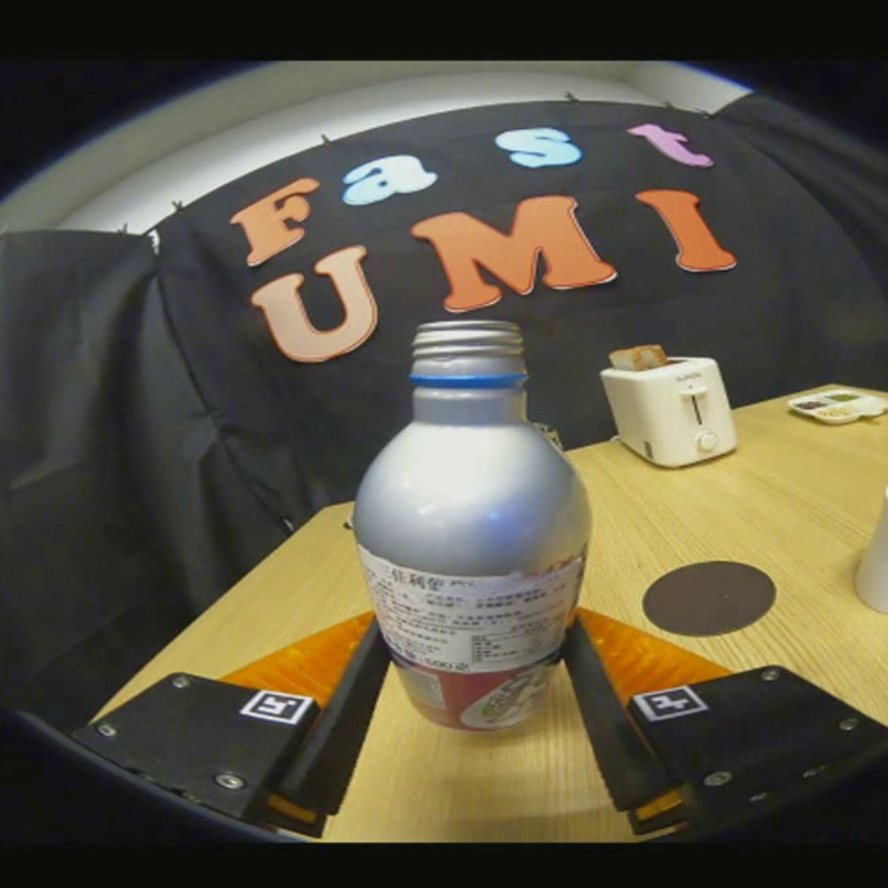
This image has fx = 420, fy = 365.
In the real world, how wide is the silver metal bottle @ 472,516? (Unit: millimetres)
61 millimeters

Identify whichever of the silver metal bottle @ 472,516 and the round dark coaster @ 709,597 lies farther from the camera.
the round dark coaster

distance from camera to the wooden table @ 786,504? (Unit: millimetres)
295 millimeters

Let me know the depth of the white toaster @ 672,408. (Unit: millimetres)
446 millimeters

